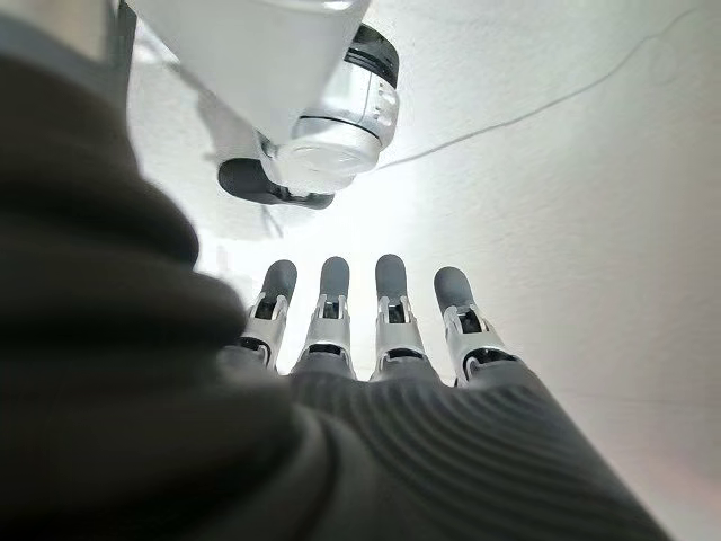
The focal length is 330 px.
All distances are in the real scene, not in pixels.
Length of the straight line joining point (661, 366) and point (330, 100)?
=> 74.6 cm.
Is it the case that point (678, 457) is closer to the camera than point (389, 27)? Reply YES or NO.
=> NO.
What's the straight distance from point (299, 325) over to point (625, 180)?
=> 58.7 cm.
How far back from the lens is point (482, 196)?
=> 52.9 cm.
Which one is deeper in the image, point (299, 325) or point (330, 100)?
=> Point (299, 325).
Is point (661, 366) more distant from the camera than 40 cm? Reply YES or NO.
=> YES.
Point (625, 180) — depth?
=> 55.1 cm.
